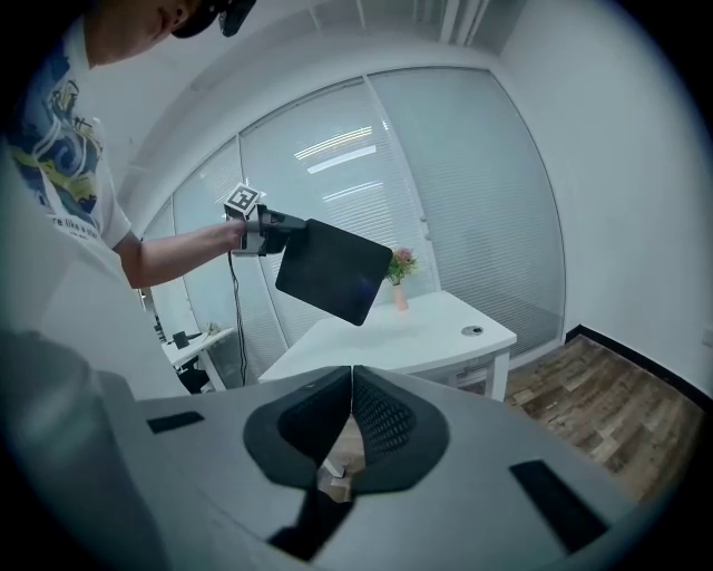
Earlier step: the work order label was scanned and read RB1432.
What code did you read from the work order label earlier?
RB1432
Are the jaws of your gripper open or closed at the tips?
Closed at the tips
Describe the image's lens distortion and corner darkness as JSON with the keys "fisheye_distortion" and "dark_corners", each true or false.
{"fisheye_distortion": true, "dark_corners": true}
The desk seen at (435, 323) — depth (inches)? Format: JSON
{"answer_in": 23}
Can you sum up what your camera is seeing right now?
A person in a white printed T-shirt uses a hand-held gripper to hold a flat black panel near a white table with a vase of flowers, in a room with glass partitions and blinds.
